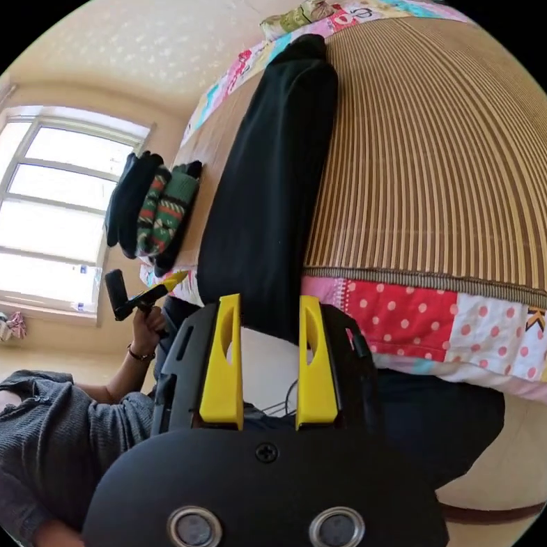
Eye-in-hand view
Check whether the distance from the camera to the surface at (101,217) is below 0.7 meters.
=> nope
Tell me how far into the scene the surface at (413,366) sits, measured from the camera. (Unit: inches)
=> From the viewpoint of this photo, the surface at (413,366) is 6 inches away.
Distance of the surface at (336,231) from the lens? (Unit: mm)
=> The z-distance from the camera to the surface at (336,231) is 225 millimeters.
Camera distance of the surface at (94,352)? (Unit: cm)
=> Seen from the camera, the surface at (94,352) lies at a depth of 115 centimeters.
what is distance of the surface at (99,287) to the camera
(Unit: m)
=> The surface at (99,287) has a depth from the camera of 1.26 meters.
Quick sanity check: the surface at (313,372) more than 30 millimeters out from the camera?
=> yep
